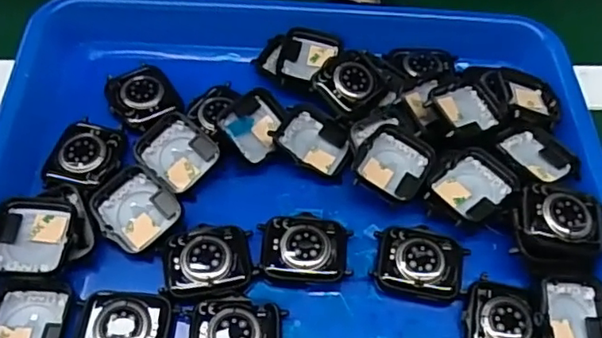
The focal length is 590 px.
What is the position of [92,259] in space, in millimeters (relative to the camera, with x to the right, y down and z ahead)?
(-104, 45, 292)

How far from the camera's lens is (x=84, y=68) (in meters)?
0.37

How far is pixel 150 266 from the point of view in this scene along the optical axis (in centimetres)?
29.8

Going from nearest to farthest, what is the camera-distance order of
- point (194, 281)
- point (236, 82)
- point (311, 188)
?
point (194, 281) < point (311, 188) < point (236, 82)

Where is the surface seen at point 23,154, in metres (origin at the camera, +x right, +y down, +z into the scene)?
(-0.150, -0.008, 0.318)

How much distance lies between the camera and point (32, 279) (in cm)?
27.9

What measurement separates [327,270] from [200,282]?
0.206 feet

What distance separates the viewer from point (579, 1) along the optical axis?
6.430ft

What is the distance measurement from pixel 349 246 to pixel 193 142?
0.10m

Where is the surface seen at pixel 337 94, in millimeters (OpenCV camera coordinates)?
(21, -43, 337)

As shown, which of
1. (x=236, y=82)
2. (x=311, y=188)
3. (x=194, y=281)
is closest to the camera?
(x=194, y=281)

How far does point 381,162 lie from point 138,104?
0.470ft

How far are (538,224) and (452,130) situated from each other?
2.66 inches

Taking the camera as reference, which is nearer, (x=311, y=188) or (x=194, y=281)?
(x=194, y=281)

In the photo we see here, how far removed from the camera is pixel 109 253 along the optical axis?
29.6 cm

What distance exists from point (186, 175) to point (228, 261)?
0.06 m

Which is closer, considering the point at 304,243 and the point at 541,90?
the point at 304,243

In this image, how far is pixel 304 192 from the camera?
324mm

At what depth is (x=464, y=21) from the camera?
39.9 centimetres

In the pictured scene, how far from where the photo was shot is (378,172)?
1.045ft

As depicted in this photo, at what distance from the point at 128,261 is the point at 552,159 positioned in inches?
9.43

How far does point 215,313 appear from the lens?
275 millimetres

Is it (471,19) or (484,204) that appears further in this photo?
(471,19)
